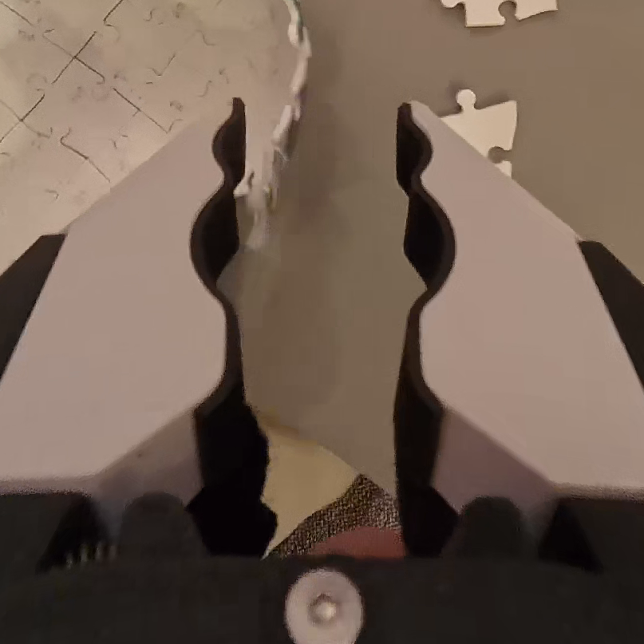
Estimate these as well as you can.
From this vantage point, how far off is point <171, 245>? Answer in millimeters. 91 mm
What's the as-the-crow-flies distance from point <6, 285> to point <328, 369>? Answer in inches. 6 in
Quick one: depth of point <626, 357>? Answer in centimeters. 8 cm
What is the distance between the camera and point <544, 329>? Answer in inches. 3 in
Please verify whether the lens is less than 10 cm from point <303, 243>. no
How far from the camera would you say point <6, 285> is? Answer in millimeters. 86 mm
